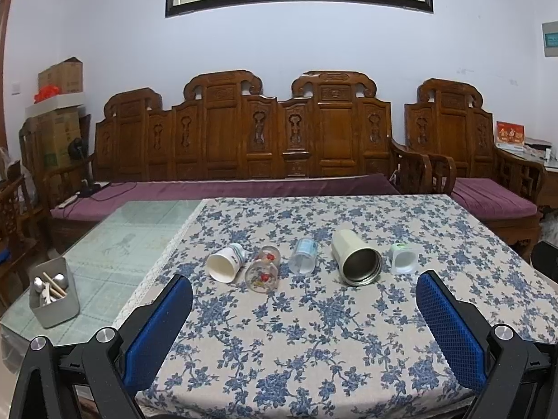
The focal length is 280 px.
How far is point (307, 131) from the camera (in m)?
1.675
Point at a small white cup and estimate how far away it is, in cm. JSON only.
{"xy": [404, 258], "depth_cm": 59.4}
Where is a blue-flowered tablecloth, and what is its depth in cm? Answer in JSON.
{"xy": [306, 342], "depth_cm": 42.7}
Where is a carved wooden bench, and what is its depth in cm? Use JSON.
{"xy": [243, 143], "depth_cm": 168.3}
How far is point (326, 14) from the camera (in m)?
1.502
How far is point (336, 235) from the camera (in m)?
0.656
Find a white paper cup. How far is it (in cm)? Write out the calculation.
Location: (224, 263)
Endpoints: (214, 252), (239, 271)
Size in the image = √((239 − 214)² + (271 − 252)²) = 31 px
Actual size ≈ 6.6 cm
Distance from the camera = focal length × actual size ÷ size in the image = 280 × 6.6 ÷ 31 = 59.6 cm
